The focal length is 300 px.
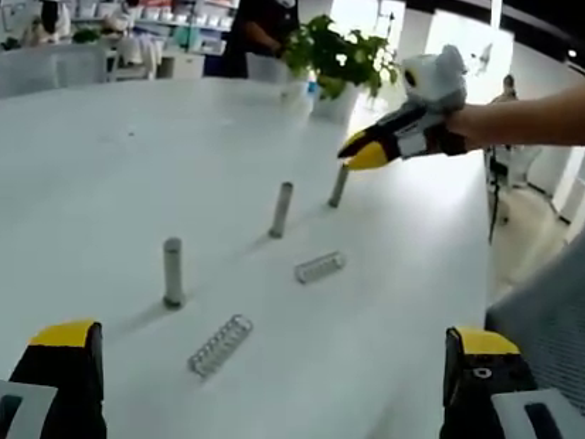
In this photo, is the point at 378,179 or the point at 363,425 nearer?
the point at 363,425

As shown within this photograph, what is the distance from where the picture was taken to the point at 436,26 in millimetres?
3838

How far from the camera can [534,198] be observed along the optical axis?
3.937 meters

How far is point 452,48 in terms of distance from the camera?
10.36 inches

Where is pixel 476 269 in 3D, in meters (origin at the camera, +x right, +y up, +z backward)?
(0.231, -0.068, -0.323)

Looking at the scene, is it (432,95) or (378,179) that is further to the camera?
(378,179)

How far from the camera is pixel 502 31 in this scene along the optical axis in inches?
129.06

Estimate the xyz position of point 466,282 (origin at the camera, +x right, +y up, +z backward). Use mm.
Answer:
(198, -76, -297)

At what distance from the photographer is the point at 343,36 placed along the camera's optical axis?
785 mm

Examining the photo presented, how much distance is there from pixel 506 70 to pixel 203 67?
4602 millimetres

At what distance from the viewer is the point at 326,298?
9.70 inches

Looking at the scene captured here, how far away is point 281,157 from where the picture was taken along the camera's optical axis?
1.659ft

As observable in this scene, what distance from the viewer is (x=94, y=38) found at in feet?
7.375

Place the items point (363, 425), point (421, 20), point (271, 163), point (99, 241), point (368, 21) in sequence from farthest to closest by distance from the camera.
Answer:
point (368, 21), point (421, 20), point (271, 163), point (99, 241), point (363, 425)

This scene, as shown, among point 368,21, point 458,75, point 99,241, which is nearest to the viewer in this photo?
point 99,241

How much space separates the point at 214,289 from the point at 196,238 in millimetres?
68

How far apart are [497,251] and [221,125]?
259.5 cm

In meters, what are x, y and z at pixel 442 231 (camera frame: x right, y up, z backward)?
(0.214, -0.021, -0.391)

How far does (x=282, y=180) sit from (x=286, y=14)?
4.412ft

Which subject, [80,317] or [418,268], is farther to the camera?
[418,268]

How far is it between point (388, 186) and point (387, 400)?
0.386 m

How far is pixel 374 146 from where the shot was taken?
1.081 ft

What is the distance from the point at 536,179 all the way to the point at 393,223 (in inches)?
207.94
